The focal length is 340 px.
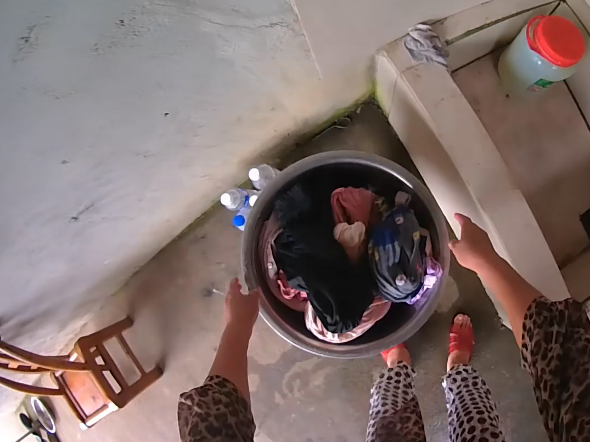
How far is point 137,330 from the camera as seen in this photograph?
1.264 meters

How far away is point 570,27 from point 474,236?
2.034 ft

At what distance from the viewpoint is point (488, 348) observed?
3.321 feet

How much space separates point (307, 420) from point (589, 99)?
4.855ft

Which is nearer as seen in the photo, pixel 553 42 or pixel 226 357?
pixel 226 357

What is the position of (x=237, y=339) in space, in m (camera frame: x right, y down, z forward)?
(-0.098, 0.182, 0.506)

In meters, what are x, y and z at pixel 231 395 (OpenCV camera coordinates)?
(-0.093, 0.218, 0.388)

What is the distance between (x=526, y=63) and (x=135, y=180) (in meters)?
1.003

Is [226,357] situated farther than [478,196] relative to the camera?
No

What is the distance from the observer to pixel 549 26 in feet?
1.761

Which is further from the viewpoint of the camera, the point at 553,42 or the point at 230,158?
the point at 230,158

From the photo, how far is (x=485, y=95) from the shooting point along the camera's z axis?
33.40 inches

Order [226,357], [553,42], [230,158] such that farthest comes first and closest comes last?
[230,158], [553,42], [226,357]

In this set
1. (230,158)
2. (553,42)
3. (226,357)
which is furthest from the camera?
(230,158)

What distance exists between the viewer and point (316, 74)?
0.724 metres

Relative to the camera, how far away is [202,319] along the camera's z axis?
1.229 metres

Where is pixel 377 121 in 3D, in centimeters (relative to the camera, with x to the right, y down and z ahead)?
(26.5, -33.7, 107.4)

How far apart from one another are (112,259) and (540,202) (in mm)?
1376

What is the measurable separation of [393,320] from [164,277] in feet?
3.107

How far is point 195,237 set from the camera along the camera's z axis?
1198 millimetres

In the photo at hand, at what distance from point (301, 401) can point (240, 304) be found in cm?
77.8

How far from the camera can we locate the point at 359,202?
648 mm

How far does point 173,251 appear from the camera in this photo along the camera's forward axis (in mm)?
1236
